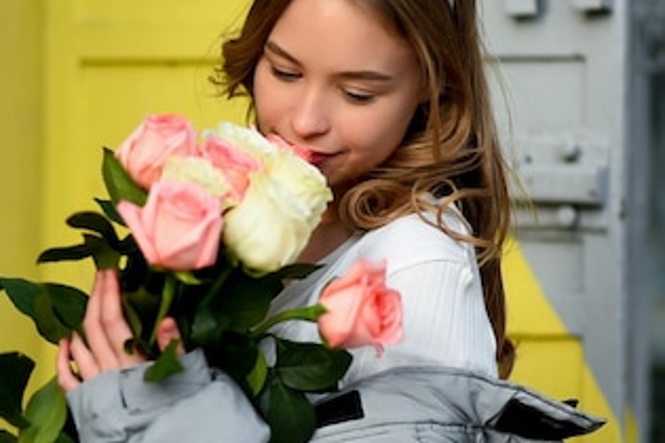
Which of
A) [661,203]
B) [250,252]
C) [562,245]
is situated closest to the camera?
[250,252]

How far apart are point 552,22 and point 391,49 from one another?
3.68 ft

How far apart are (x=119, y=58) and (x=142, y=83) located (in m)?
0.06

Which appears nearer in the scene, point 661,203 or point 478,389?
point 478,389

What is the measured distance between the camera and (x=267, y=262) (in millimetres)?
1975

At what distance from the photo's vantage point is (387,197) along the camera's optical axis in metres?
2.29

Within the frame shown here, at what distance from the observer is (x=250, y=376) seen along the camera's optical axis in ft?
6.85

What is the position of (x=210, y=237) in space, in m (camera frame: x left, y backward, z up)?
(0.12, -1.94, -0.02)

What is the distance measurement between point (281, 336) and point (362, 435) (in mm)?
148

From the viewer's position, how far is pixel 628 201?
131 inches

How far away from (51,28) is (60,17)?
0.08ft

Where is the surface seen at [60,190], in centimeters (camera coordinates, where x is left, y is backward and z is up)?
(48, -356, 5)

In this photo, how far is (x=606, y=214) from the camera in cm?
330

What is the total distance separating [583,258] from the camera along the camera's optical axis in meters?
3.32

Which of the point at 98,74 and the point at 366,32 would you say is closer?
the point at 366,32

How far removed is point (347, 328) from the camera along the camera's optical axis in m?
1.98

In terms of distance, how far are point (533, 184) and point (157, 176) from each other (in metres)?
1.37

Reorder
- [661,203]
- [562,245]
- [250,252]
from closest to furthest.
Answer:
[250,252] → [562,245] → [661,203]

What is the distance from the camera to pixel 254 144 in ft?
6.72

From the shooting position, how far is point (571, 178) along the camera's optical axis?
129 inches

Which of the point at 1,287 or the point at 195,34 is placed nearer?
the point at 1,287

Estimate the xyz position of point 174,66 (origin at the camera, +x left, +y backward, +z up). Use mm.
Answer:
(273, -3521, 268)

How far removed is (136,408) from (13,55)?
1.90 metres
